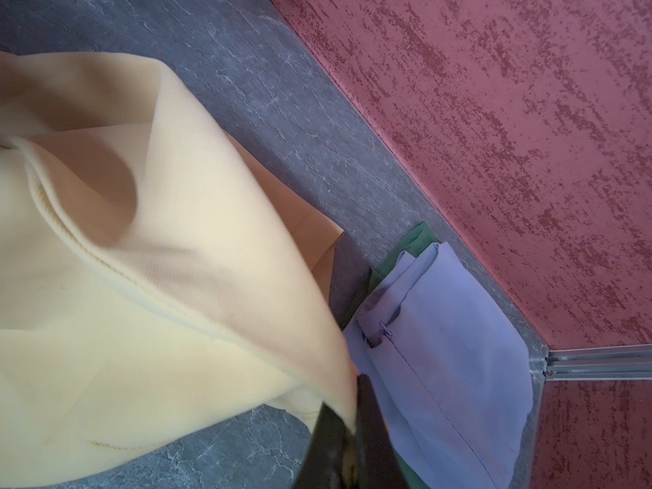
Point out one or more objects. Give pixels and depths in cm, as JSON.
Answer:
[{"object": "folded lavender-grey skirt", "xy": [444, 338], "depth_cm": 29.5}, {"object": "dark green skirt", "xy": [416, 241], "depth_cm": 36.7}]

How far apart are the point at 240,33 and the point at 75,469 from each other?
456 mm

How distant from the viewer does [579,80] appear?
0.280 m

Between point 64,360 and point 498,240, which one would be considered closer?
point 64,360

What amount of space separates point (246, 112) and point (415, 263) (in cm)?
27.2

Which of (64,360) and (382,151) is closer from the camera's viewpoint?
(64,360)

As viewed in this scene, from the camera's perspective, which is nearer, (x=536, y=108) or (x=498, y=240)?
(x=536, y=108)

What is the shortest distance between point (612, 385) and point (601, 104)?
404mm

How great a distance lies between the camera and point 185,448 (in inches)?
8.53

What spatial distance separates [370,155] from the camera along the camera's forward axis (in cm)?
42.5

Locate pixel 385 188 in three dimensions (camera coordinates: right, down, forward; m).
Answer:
(0.092, -0.080, 0.413)

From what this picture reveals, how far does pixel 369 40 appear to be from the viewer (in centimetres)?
40.2

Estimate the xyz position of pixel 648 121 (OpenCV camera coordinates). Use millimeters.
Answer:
(340, -120, 263)

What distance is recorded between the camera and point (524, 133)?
0.337m

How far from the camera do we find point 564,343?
467 millimetres

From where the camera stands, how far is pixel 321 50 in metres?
0.463

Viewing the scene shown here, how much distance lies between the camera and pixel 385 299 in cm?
27.5

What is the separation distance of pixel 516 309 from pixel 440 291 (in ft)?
0.785
